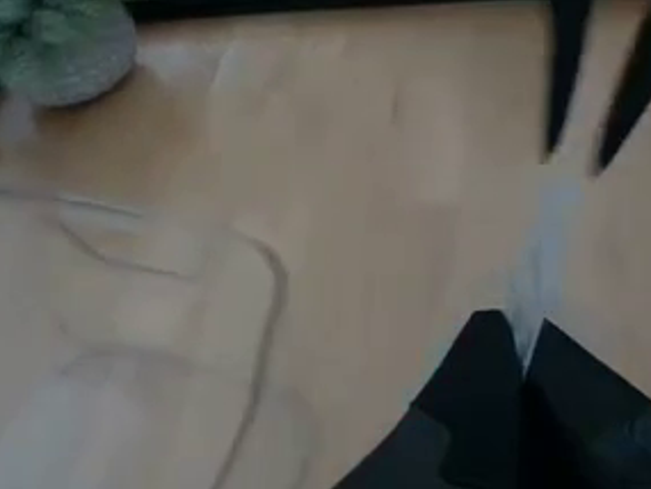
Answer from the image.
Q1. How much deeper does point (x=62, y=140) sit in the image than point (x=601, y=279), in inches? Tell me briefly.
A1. 6.2 inches.

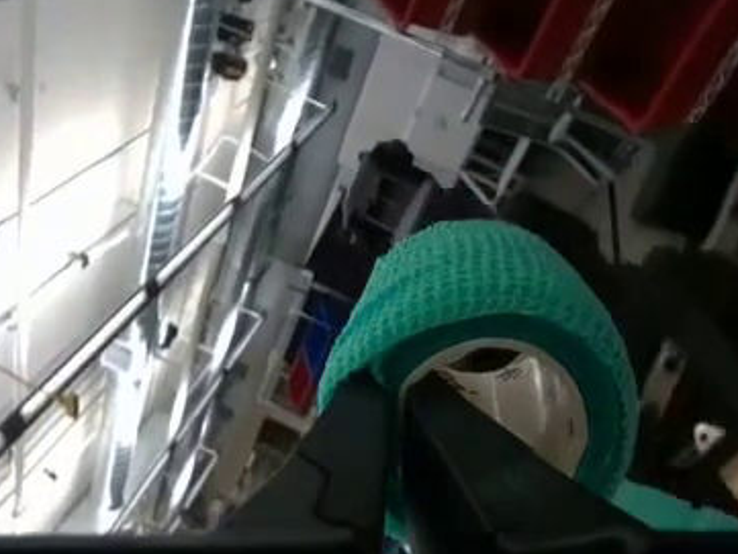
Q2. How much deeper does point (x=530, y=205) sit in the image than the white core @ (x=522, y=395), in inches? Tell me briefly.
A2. 10.1 inches.

